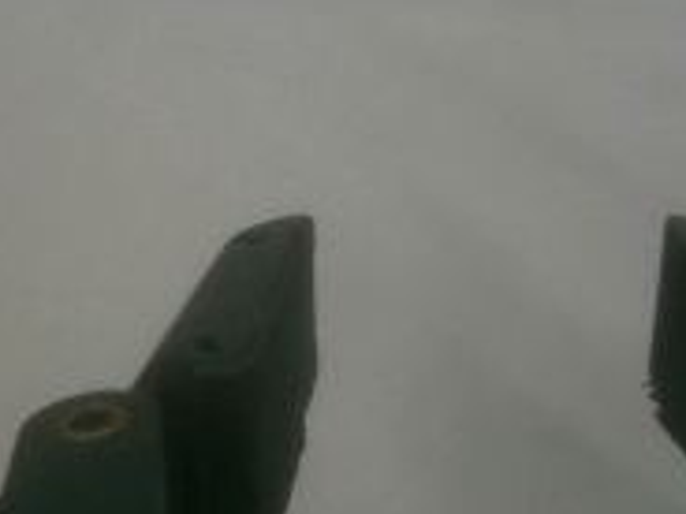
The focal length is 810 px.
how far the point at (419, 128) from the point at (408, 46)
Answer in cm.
about 2 centimeters
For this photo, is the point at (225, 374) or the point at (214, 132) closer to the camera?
the point at (225, 374)
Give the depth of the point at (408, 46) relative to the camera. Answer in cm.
about 19 centimeters
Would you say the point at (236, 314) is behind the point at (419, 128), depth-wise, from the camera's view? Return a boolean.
false
